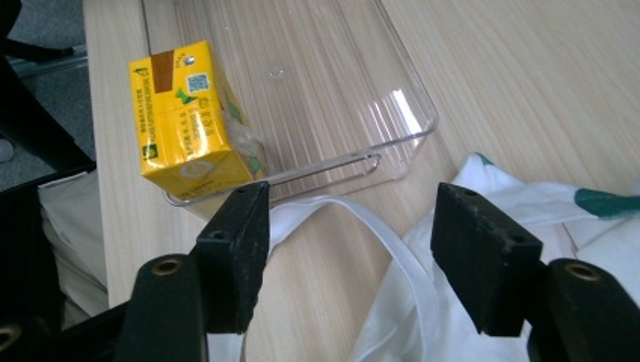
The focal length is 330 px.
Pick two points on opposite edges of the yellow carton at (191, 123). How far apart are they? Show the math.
Physical size ~ 7.1 cm
Opposite edges: (171, 51), (211, 192)
Apparent size = sqrt((211 - 171)**2 + (192 - 51)**2) = 147 px
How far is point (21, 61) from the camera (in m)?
1.10
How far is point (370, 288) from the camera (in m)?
0.23
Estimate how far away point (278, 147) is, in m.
0.26
